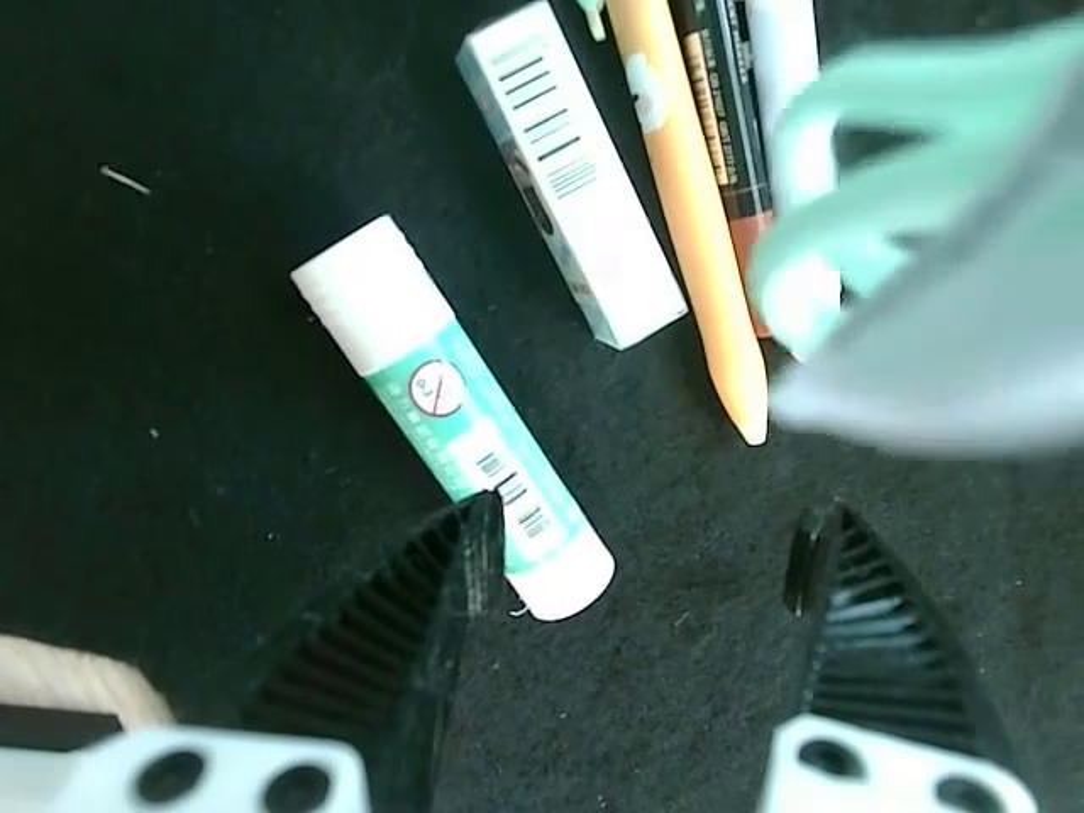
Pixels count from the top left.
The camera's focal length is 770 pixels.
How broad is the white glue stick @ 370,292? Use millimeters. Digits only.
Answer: 21
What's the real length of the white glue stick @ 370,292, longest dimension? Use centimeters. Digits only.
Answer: 8.9
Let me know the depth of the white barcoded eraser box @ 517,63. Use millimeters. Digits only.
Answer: 137
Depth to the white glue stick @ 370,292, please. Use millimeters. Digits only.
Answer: 141
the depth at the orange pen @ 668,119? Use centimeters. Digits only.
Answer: 15.2
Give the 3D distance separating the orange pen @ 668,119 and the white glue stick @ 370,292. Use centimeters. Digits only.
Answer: 6.8
